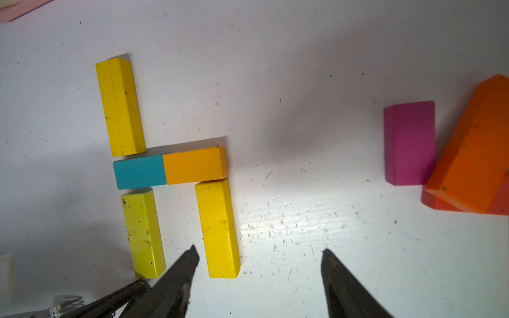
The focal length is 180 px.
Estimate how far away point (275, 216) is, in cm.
17.6
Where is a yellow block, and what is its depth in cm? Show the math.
Location: (220, 228)
Edges: (211, 181), (225, 278)
Size in pixels = √((225 − 211)² + (278 − 181)²) = 98 px
True size ≈ 9.2 cm
Depth = focal length × true size ÷ size in pixels = 180 × 9.2 ÷ 98 = 16.9 cm
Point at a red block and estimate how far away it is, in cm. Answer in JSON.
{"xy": [437, 205], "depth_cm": 13.8}
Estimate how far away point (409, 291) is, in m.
0.160
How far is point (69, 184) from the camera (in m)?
0.216
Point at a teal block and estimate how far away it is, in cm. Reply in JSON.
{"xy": [140, 172], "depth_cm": 18.0}
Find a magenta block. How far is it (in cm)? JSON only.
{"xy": [409, 142], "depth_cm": 13.7}
